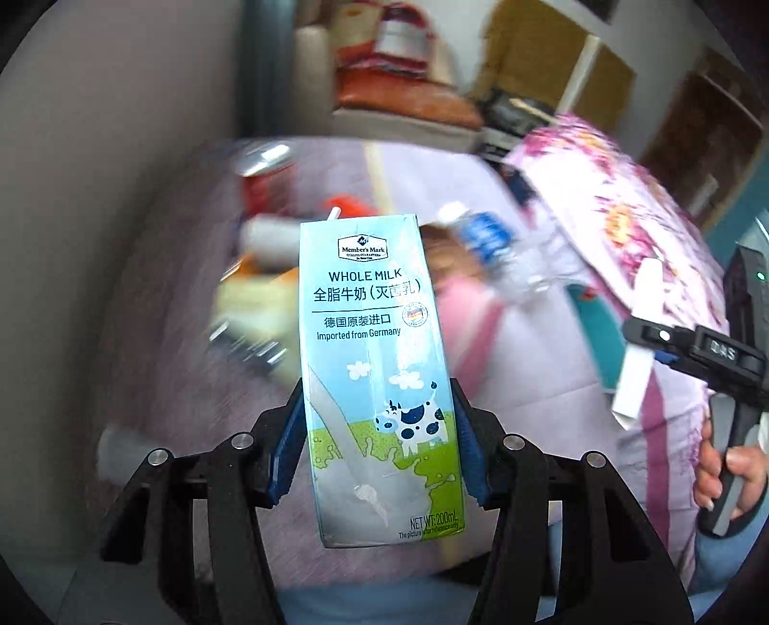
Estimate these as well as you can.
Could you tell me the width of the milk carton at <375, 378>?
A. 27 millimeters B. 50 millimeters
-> B
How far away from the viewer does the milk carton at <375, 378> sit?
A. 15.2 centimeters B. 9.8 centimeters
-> B
